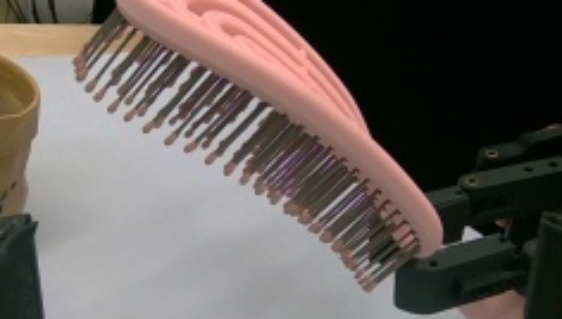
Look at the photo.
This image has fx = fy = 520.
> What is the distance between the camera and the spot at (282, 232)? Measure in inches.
Approximately 14 in
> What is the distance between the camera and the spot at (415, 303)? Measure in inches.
Approximately 7 in
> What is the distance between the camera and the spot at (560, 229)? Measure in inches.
Approximately 3 in
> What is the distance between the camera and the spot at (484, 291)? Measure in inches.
Approximately 7 in
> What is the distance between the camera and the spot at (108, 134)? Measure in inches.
Approximately 14 in
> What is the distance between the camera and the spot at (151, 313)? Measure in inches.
Approximately 10 in
